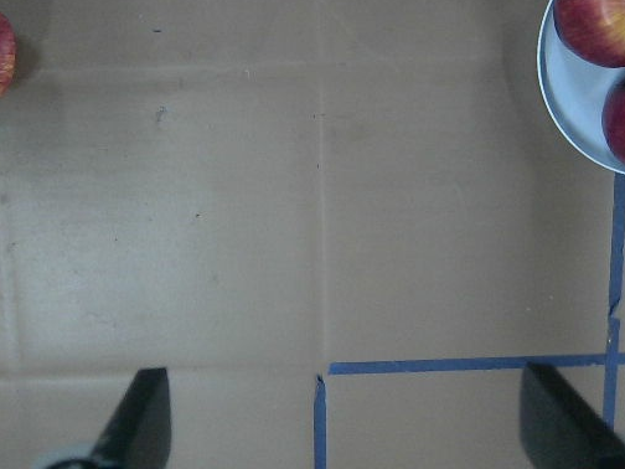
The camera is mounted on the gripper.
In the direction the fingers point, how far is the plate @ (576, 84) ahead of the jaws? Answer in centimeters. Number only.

27.7

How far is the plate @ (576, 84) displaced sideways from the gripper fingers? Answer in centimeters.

19.0 to the right

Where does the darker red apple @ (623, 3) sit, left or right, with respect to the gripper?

right

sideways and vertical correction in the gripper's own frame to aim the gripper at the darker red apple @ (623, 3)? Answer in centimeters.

18.7 to the right; 14.2 up

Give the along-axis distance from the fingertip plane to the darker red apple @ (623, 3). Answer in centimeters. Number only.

21.3

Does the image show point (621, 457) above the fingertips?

no

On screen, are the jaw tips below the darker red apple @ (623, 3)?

yes

